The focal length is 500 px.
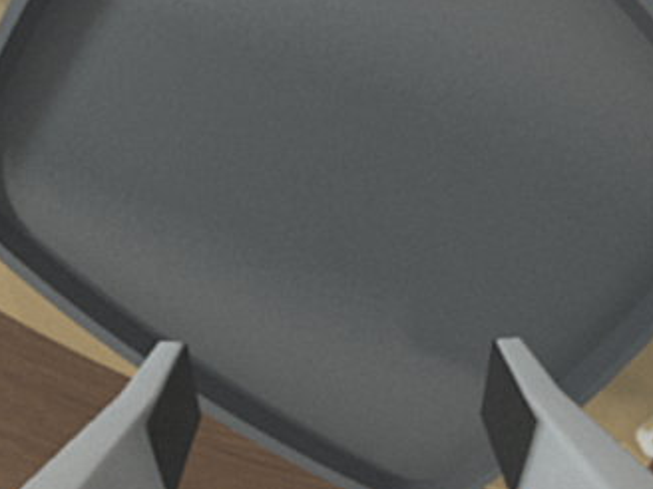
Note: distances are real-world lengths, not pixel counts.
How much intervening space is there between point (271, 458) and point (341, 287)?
10.0 cm

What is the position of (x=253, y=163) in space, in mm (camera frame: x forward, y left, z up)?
(160, 24, 26)

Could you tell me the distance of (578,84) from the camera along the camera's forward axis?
0.476 ft

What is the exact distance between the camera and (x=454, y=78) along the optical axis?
0.482ft

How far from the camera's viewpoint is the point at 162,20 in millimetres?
142

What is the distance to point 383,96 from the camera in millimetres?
150

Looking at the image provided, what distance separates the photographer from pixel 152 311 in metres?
0.183

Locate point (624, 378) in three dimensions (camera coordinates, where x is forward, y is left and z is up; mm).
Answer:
(194, -135, -65)

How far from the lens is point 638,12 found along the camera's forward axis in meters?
0.127

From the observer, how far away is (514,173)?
15.8 cm

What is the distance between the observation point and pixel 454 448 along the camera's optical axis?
0.205m
